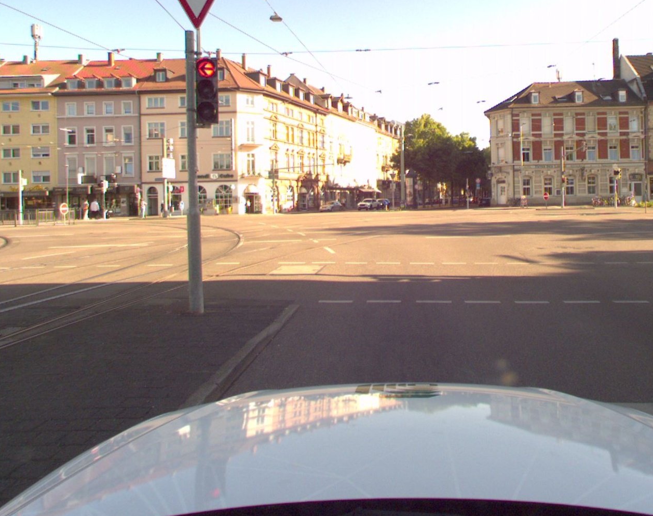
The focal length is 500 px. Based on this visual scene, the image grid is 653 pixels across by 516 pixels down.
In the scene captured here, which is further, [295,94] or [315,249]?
[295,94]

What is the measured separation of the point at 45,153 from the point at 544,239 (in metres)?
62.4

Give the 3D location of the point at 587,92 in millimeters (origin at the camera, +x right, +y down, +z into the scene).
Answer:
(30977, -19002, 54062)

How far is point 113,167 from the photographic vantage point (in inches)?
2408

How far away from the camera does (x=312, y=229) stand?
21893 millimetres

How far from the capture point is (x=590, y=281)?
322 inches

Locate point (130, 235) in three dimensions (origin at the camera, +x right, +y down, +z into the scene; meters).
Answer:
(-7.54, -0.95, 21.12)

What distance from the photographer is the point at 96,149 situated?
61.1 m

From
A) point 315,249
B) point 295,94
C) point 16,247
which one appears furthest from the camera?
point 295,94

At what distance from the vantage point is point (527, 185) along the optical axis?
54.6 metres

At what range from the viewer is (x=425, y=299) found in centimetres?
713

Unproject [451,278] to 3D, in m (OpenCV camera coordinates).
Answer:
(2.24, 0.35, 8.73)

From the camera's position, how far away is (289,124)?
65616 millimetres

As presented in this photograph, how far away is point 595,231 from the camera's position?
16.9m

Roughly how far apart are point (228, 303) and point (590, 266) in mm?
7033

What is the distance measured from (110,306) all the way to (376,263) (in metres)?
5.17

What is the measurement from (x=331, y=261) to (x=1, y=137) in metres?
65.1

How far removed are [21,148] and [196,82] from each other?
66.0 m

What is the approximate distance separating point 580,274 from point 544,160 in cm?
5043

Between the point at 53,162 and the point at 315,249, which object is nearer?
the point at 315,249

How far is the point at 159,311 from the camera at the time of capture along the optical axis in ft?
22.2

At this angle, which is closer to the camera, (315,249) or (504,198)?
(315,249)

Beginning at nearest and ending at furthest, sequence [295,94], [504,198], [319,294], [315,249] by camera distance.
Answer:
[319,294], [315,249], [504,198], [295,94]
